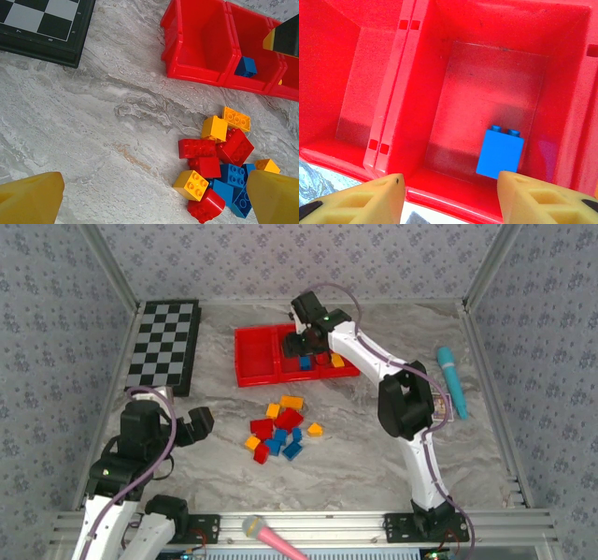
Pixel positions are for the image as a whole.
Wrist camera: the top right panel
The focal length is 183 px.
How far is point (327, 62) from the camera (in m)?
0.196
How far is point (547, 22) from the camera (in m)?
0.126
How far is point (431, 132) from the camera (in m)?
0.198
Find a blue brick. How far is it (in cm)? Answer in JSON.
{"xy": [500, 154], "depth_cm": 15.1}
